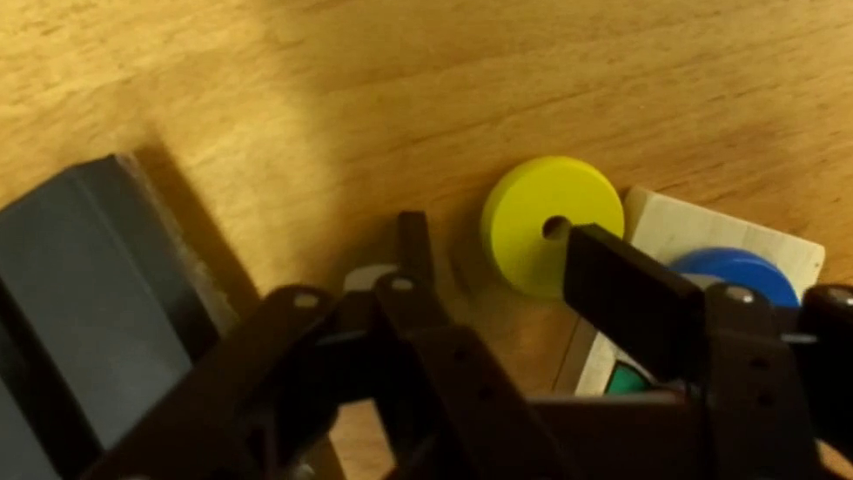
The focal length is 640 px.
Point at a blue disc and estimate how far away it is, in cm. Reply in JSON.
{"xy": [737, 267], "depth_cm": 15.2}
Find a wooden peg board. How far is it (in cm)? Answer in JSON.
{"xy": [698, 228], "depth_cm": 16.1}
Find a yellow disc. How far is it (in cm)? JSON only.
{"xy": [524, 202], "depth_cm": 16.3}
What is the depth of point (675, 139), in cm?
17.4
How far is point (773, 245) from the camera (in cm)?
16.2
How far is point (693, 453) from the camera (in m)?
0.08
